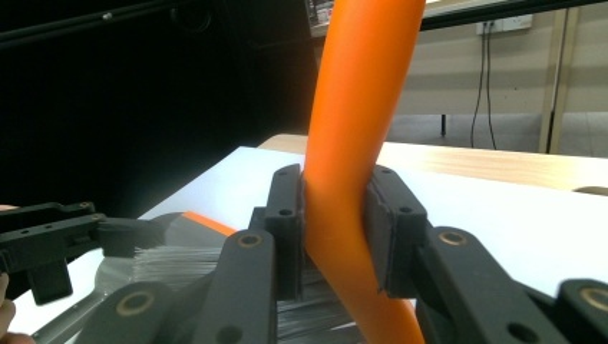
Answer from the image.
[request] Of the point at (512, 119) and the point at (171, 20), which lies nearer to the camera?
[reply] The point at (171, 20).
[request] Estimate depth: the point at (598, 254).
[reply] 24 centimetres.
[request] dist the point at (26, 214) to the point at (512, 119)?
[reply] 176 centimetres.
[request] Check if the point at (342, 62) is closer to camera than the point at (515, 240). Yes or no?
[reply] Yes.
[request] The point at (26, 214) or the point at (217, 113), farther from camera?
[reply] The point at (217, 113).
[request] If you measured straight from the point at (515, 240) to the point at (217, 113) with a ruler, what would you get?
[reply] 96 centimetres.
